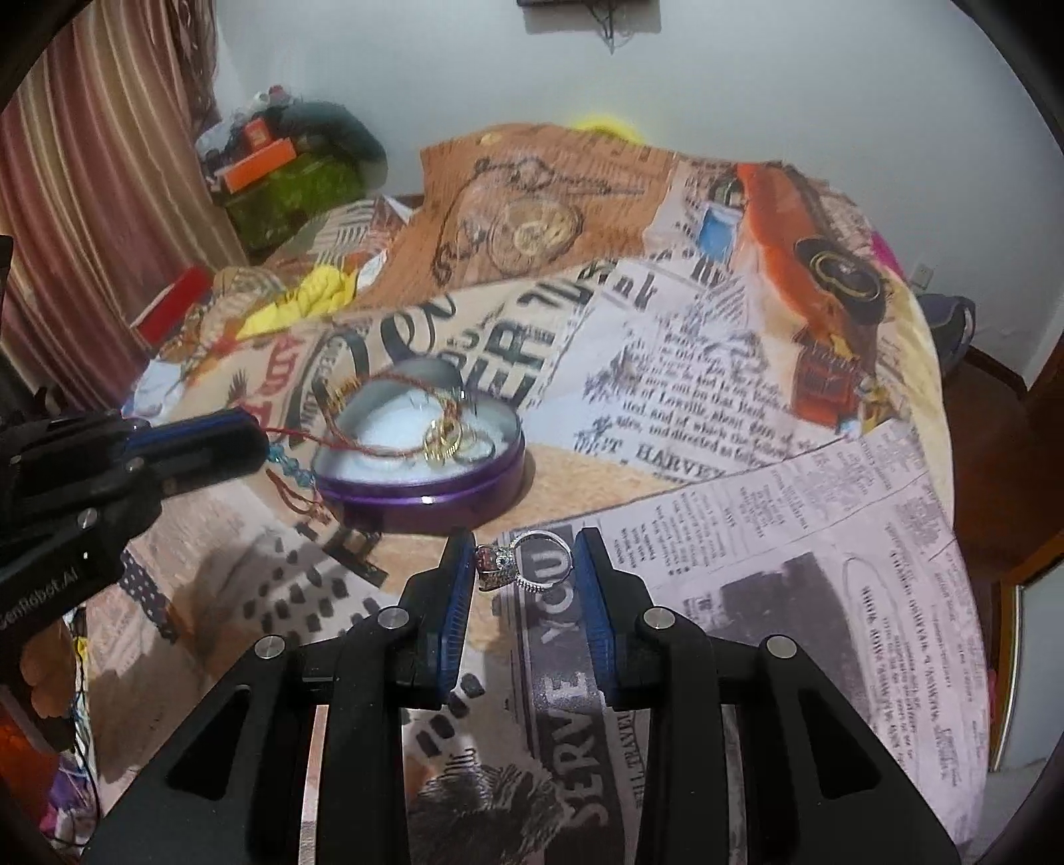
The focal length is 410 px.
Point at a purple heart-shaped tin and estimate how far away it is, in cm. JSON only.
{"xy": [426, 492], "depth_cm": 16.7}
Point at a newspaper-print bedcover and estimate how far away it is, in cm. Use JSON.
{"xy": [732, 425], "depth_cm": 20.4}
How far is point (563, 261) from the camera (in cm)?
43.6
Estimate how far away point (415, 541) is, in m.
0.182
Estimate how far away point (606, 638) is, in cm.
7.5
